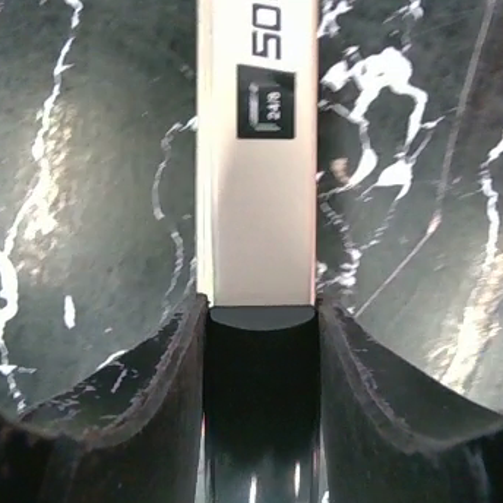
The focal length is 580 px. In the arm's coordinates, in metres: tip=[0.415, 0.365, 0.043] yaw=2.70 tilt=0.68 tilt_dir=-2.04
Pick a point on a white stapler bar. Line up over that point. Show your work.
White stapler bar: pixel (261, 144)
Going straight down, the gripper lands at: (263, 311)
Gap right in the image ≈ 0.001 m
Gap up in the image ≈ 0.043 m
Image right, in the arm's axes = (cos(yaw), sin(yaw)) = (cos(2.70), sin(2.70)) = (-0.904, 0.427)
Image up, in the arm's axes = (-sin(yaw), cos(yaw)) = (-0.427, -0.904)
Move = gap right · image right + gap up · image up = 0.001 · (-0.904, 0.427) + 0.043 · (-0.427, -0.904) = (-0.019, -0.038) m
Target = tip + move = (0.415, 0.365) + (-0.019, -0.038) = (0.396, 0.327) m
Distance to move = √((-0.019)² + (-0.038)²) = 0.042 m
Lined up already (within 0.02 m)? 0.042 ≥ 0.02, so no
